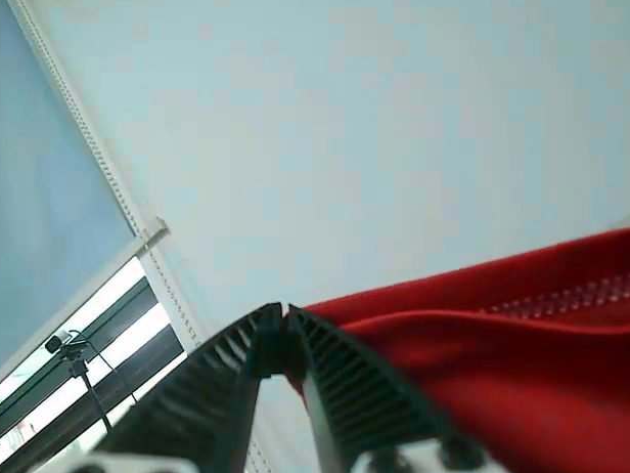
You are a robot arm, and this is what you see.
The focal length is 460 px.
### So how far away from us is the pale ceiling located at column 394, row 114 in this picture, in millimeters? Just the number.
526

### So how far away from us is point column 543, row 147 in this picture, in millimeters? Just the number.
470

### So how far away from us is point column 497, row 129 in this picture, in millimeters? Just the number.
486

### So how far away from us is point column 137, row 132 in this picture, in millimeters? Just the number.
664

